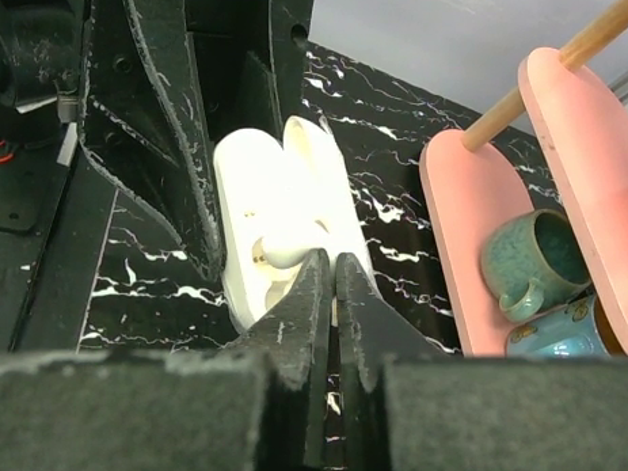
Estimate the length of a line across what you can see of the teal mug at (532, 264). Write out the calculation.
Actual span ≈ 9.8 cm
Endpoints: (513, 219), (550, 307)
Apparent span = √((550 - 513)² + (307 - 219)²) = 95 px
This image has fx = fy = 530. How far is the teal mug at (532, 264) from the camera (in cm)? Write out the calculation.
Depth = focal length · actual span / apparent span = 530 · 9.8 / 95 = 54.7 cm
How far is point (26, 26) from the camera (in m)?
0.330
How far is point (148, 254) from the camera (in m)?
0.447
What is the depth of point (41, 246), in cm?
40.6
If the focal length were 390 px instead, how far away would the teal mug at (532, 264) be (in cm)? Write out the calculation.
Depth = focal length · actual span / apparent span = 390 · 9.8 / 95 = 40.2 cm
